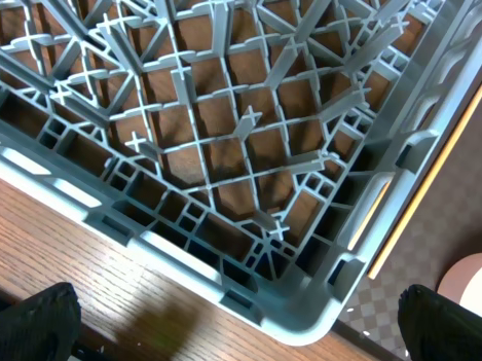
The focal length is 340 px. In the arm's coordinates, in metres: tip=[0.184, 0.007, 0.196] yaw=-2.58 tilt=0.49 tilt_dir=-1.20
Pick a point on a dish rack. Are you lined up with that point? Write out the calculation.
Dish rack: pixel (220, 127)
Spot straight below the gripper: (211, 229)
Offset right in the image ≈ 0.008 m
Offset up in the image ≈ 0.091 m
Image right, in the arm's axes = (cos(yaw), sin(yaw)) = (cos(-2.58), sin(-2.58)) = (-0.846, -0.533)
Image up, in the arm's axes = (-sin(yaw), cos(yaw)) = (0.533, -0.846)
Move = offset right × image right + offset up × image up = 0.008 × (-0.846, -0.533) + 0.091 × (0.533, -0.846) = (0.042, -0.081) m
Goal = tip + move = (0.184, 0.007) + (0.042, -0.081) = (0.226, -0.074) m
Length of the move = √(0.042² + (-0.081)²) = 0.091 m
Lined up (within 0.02 m)? 0.091 ≥ 0.02, so no
